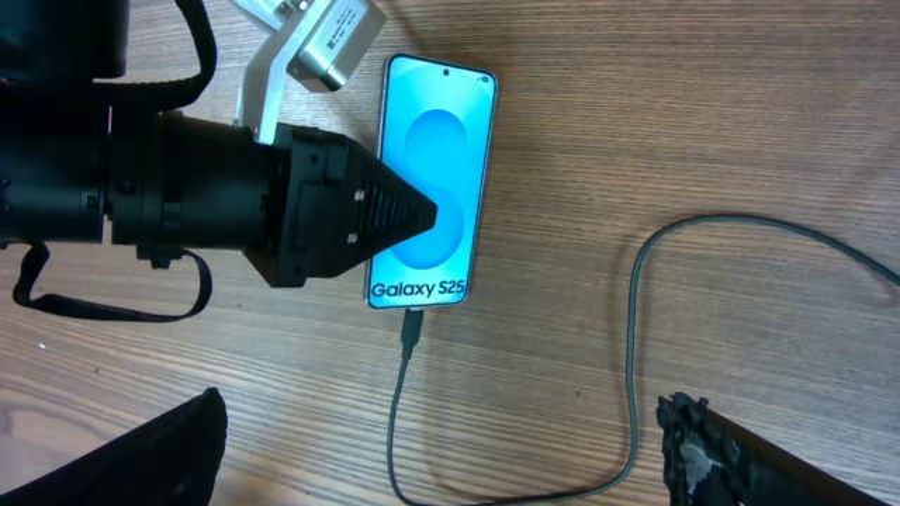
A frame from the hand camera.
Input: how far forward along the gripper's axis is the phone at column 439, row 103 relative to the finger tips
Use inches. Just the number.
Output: 7.8
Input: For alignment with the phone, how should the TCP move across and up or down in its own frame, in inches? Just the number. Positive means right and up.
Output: -0.2, 1.6
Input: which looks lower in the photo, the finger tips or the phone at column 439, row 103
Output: the finger tips
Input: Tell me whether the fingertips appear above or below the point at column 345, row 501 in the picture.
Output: above
